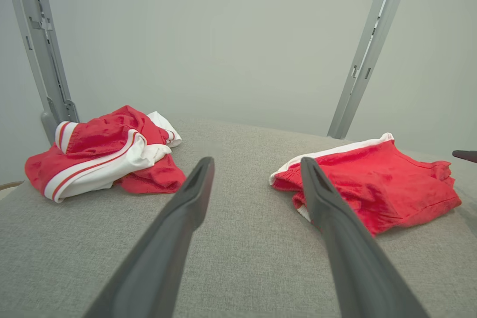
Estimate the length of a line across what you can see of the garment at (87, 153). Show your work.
Physical size ≈ 19.5 cm
Edges: (27, 159), (170, 147)
Size in pixels = sqrt((170 - 27)^2 + (159 - 147)^2) = 144 px
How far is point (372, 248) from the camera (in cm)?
6.2
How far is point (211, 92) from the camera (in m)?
0.756
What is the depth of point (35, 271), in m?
0.181
